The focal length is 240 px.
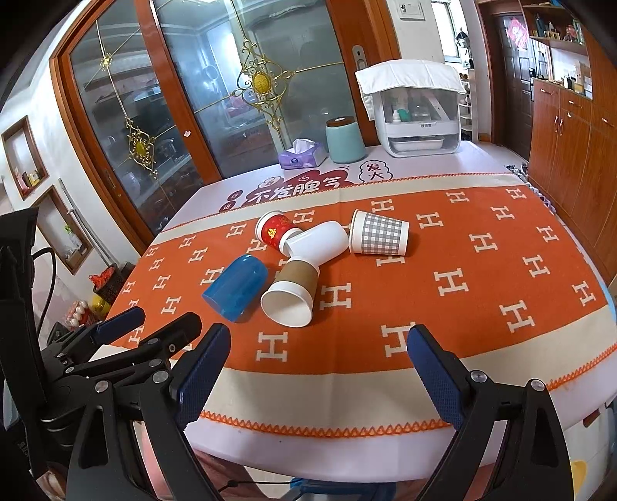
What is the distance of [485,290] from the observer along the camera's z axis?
28.3 cm

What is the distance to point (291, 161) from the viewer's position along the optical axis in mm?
732

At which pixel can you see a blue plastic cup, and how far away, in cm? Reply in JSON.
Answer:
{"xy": [236, 286], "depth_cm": 34.9}

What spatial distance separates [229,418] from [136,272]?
1.946 feet

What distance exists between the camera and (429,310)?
292mm

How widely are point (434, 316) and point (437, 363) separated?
0.230m

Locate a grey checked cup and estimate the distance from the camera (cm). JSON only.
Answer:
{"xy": [380, 234], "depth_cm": 34.4}

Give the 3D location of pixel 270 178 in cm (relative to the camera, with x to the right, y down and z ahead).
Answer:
(-16.3, -29.2, 75.3)

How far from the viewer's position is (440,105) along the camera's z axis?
0.502m

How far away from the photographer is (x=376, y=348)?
278mm

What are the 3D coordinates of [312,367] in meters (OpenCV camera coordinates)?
(-0.008, 0.129, 0.281)

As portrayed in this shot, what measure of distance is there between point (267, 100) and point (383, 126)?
1.428ft

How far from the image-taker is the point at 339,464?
188 mm

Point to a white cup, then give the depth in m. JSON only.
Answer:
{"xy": [315, 243], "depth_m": 0.371}

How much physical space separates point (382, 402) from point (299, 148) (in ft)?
2.462

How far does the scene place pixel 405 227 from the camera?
1.112 feet

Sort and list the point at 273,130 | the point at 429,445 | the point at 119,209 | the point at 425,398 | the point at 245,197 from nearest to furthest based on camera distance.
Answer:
the point at 429,445 < the point at 425,398 < the point at 245,197 < the point at 273,130 < the point at 119,209

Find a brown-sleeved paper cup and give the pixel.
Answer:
(289, 293)

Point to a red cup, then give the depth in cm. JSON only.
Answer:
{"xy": [275, 231], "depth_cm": 41.3}

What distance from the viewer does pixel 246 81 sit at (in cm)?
63.5

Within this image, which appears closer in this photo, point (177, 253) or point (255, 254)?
point (255, 254)

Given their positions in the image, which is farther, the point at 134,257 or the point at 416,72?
the point at 134,257
